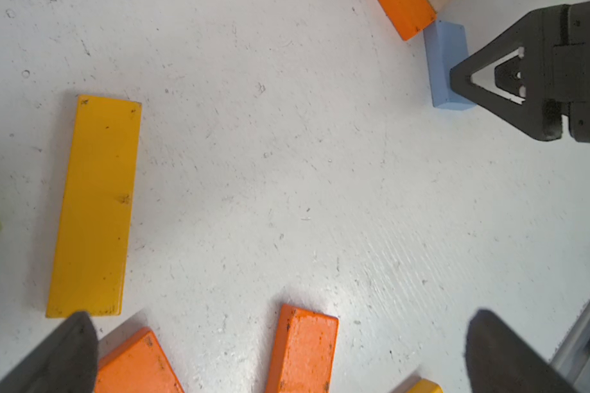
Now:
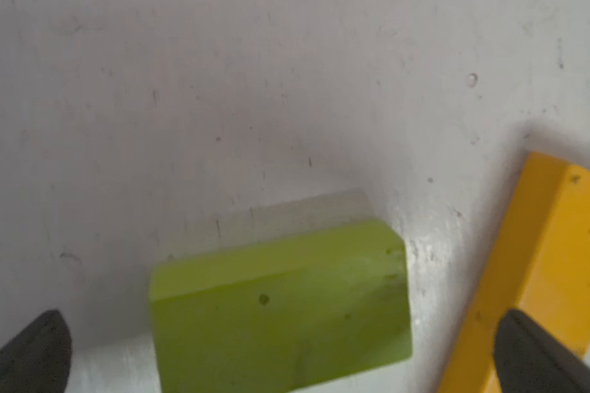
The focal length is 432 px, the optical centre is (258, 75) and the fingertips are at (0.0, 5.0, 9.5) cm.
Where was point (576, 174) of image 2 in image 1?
[90, 100]
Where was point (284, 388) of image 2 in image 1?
out of view
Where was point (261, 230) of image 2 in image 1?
out of view
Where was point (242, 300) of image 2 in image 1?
out of view
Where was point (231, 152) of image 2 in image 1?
out of view
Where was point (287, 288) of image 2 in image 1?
out of view
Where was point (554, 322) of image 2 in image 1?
[102, 184]
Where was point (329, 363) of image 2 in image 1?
out of view
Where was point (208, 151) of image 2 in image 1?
out of view
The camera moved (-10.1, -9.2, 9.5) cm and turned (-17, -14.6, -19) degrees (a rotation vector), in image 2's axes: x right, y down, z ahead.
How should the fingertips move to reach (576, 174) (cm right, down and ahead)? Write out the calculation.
Match in image 1: (90, 100)
Lens distortion: small
Corrected for the turn = (90, 100) rotated by (17, 14.6, 19) degrees = (224, -64)
Parallax in x = 224 - 576 = -352 px
Pixels from centre = 224 - 258 = -34 px
Depth = (focal length * move right - pixels from centre * move ahead) / parallax = (432 * (-10.1) - (-34) * 9.5) / (-352) = (-4363.2 - (-323)) / (-352) = -4040.2 / (-352) = 11.5 cm
Right of the camera ≈ 8.5 cm
Down from the camera ≈ 2.4 cm
From the fingertips = (right, down, depth) - fingertips = (8.5, 2.4, 11.5) - (0.0, 5.0, 9.5) = (8.5, -2.6, 2.0) cm
Between the fingers? no
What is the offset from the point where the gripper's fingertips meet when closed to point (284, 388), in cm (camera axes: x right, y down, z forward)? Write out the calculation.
Match in image 1: out of view, so can't triangulate
Depth by eye ≈ 10.1 cm
Right of the camera ≈ 0.6 cm
Down from the camera ≈ 6.9 cm
From the fingertips = (right, down, depth) - fingertips = (0.6, 6.9, 10.1) - (0.0, 5.0, 9.5) = (0.6, 1.9, 0.6) cm
Between the fingers? no
